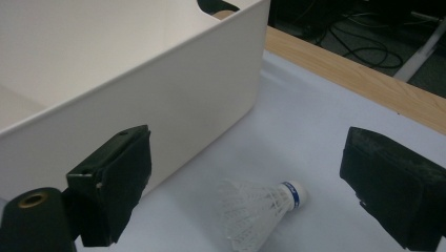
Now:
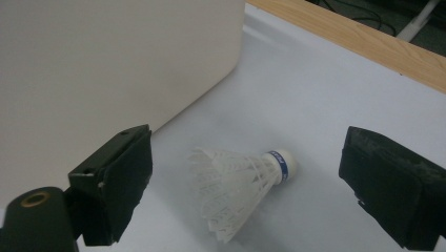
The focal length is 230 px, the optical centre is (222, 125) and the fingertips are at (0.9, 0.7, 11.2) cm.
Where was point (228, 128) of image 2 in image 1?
[247, 162]
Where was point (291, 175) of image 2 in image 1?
[302, 203]
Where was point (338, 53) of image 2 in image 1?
[341, 93]
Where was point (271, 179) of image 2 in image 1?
[285, 206]
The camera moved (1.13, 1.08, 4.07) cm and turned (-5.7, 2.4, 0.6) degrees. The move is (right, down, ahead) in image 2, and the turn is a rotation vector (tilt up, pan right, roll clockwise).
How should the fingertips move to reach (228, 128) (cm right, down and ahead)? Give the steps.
Match in image 1: (247, 162)
Lens distortion: small, but the parallax is too slight for a reliable depth
Depth ≈ 21.7 cm
Right of the camera = (x - centre x) * depth / focal length = (228 - 222) * 21.7 / 230 = 0.6 cm
Down from the camera = (y - centre y) * depth / focal length = (128 - 125) * 21.7 / 230 = 0.3 cm
Offset = (right, down, depth) - fingertips = (0.6, 0.3, 21.7) - (0.9, 0.7, 11.2) = (-0.3, -0.4, 10.5) cm
Between the fingers? no
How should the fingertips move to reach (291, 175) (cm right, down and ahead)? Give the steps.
Match in image 1: (302, 203)
Lens distortion: small
Without the rotation = (302, 203) rotated by (5.7, -2.4, -0.6) degrees = (290, 177)
Shift in y = 177 - 175 = 2 px, too small to triangulate
Depth ≈ 17.9 cm
Right of the camera = (x - centre x) * depth / focal length = (291 - 222) * 17.9 / 230 = 5.4 cm
Down from the camera = (y - centre y) * depth / focal length = (175 - 125) * 17.9 / 230 = 3.9 cm
Offset = (right, down, depth) - fingertips = (5.4, 3.9, 17.9) - (0.9, 0.7, 11.2) = (4.5, 3.2, 6.7) cm
Between the fingers? no
